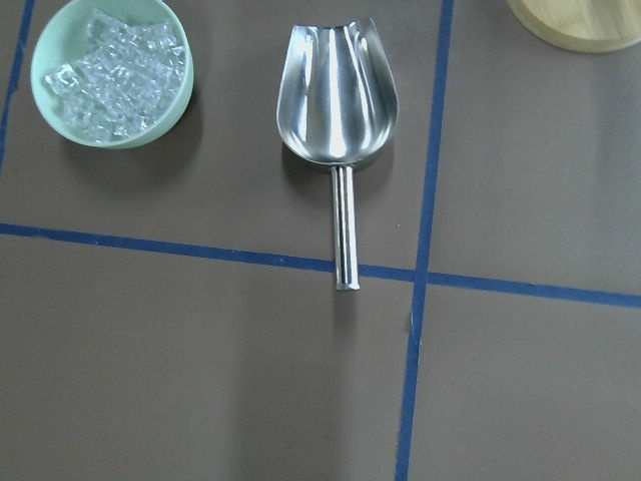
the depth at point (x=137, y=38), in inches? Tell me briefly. From the lens, point (x=137, y=38) is about 16.0 inches away.
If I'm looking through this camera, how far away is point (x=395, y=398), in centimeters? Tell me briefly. Point (x=395, y=398) sits 37.9 centimeters from the camera.
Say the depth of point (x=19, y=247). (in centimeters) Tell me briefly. Point (x=19, y=247) has a depth from the camera of 42.6 centimeters.
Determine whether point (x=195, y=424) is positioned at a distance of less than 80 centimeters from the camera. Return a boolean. True
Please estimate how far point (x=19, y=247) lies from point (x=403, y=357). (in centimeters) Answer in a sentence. A straight line from point (x=19, y=247) to point (x=403, y=357) would be 36.0 centimeters long.
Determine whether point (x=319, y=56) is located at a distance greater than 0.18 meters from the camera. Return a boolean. True
